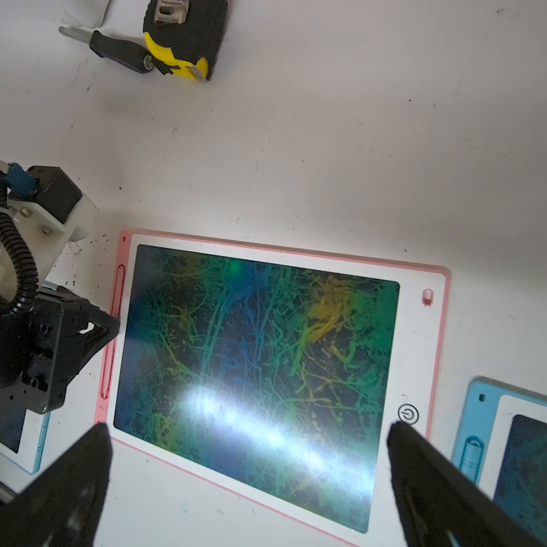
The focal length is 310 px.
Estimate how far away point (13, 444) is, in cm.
34.2
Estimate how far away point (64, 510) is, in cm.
7.6
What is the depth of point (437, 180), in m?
0.214
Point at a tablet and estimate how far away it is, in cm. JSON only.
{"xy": [273, 352], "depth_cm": 24.5}
